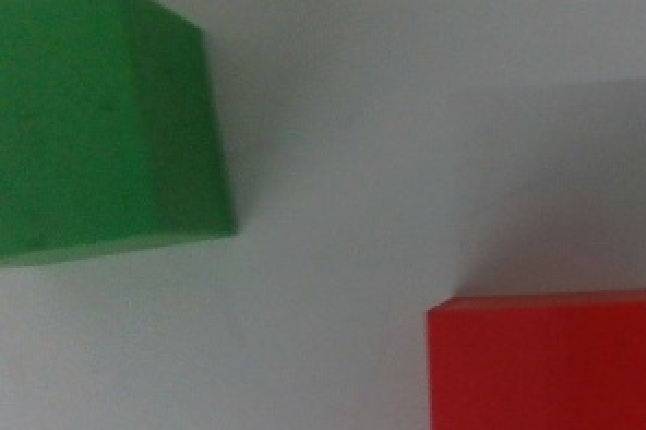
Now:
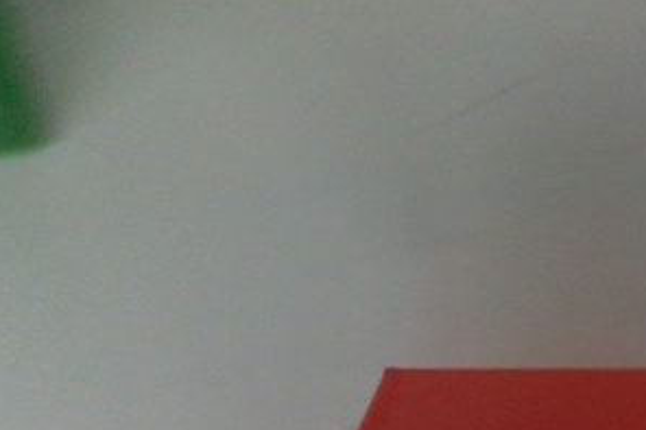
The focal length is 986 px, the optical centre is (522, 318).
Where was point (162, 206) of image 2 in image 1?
[271, 273]
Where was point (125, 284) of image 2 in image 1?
[245, 325]
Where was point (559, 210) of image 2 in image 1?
[535, 272]
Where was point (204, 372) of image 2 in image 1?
[294, 386]
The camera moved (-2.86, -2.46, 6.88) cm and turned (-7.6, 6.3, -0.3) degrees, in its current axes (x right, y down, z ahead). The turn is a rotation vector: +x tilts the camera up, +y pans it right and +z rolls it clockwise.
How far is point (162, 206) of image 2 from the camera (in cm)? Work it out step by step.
Match in image 1: (271, 273)
Lens distortion: small
Without the rotation = (271, 273) rotated by (7.6, -6.3, 0.3) degrees = (147, 135)
Parallax in y = 135 - 206 = -71 px
Pixels from centre = 135 - 318 = -183 px
Depth = (focal length * move down - pixels from centre * move ahead) / parallax = (986 * (-2.46) - (-183) * 6.88) / (-71) = (-2425.56 - (-1259.04)) / (-71) = -1166.52 / (-71) = 16.4 cm
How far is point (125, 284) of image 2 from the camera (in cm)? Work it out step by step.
Match in image 1: (245, 325)
Lens distortion: small
Without the rotation = (245, 325) rotated by (7.6, -6.3, 0.3) degrees = (121, 189)
Parallax in y = 189 - 284 = -95 px
Pixels from centre = 189 - 318 = -129 px
Depth = (focal length * move down - pixels from centre * move ahead) / parallax = (986 * (-2.46) - (-129) * 6.88) / (-95) = (-2425.56 - (-887.52)) / (-95) = -1538.04 / (-95) = 16.2 cm
